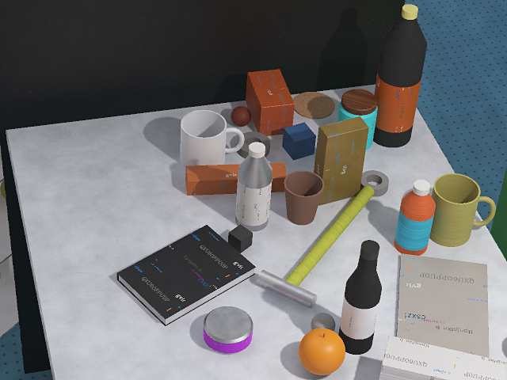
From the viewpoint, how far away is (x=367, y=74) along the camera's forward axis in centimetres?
278.8

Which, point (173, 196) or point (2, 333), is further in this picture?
point (2, 333)

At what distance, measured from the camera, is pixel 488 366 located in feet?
6.646

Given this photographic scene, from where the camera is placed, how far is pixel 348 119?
2.344 meters

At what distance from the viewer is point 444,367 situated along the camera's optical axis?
6.626 feet

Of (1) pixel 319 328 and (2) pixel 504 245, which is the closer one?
(1) pixel 319 328

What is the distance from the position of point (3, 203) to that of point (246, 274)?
1179mm

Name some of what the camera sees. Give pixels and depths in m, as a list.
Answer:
- can [227,329]: 2.119 m
- bottle [253,189]: 2.281 m

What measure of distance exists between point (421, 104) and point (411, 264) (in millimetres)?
1841

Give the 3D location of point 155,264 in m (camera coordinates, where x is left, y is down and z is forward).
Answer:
(0.176, 0.134, 2.249)

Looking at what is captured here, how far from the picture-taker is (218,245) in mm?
2294

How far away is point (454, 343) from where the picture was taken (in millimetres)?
2158

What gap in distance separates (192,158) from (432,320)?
583 mm

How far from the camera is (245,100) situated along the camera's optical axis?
2.645 meters

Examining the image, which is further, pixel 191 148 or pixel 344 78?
pixel 344 78

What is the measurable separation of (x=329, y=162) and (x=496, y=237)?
0.939m

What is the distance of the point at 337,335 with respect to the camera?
2084 millimetres

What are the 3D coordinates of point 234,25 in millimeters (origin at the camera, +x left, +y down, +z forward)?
(41, -343, 2602)
